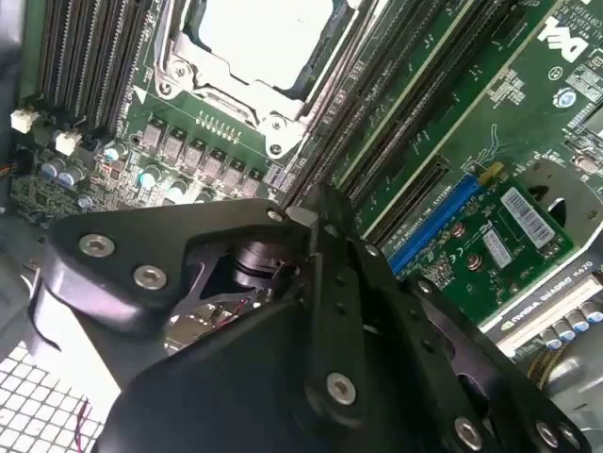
Q1. how far between the surface at (357, 333) and the processor socket at (250, 42)
I need it in cm.
A1. 12.1

Q2. Looking at this photo, would you say the processor socket at (250, 42) is nearer to the camera than the surface at (357, 333)? Write 1 for yes and 0 for no.
A2. 0

Q3. From this vantage point, how far off is the surface at (243, 151)? I need it in cm.
A3. 17.8

